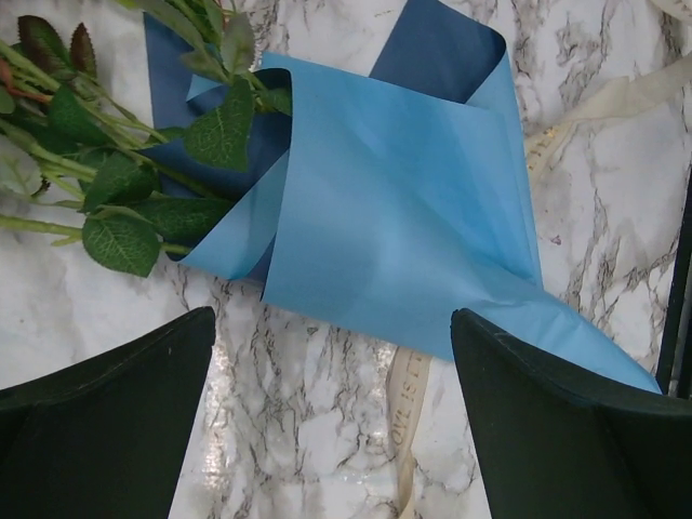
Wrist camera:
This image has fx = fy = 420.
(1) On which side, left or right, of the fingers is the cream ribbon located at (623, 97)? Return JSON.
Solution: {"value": "right"}
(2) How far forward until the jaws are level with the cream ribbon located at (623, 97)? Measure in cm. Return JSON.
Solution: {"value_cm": 18.7}
